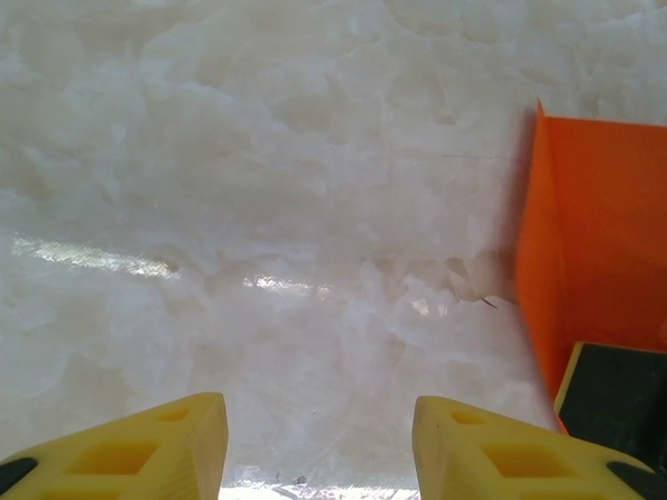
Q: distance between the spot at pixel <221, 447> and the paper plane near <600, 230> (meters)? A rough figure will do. 0.22
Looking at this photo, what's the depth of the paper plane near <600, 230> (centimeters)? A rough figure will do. 23
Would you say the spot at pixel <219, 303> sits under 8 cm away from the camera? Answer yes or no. no
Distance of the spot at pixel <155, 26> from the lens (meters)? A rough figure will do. 0.18
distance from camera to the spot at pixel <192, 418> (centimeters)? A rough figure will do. 8
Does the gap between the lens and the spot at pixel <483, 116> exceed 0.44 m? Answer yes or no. no
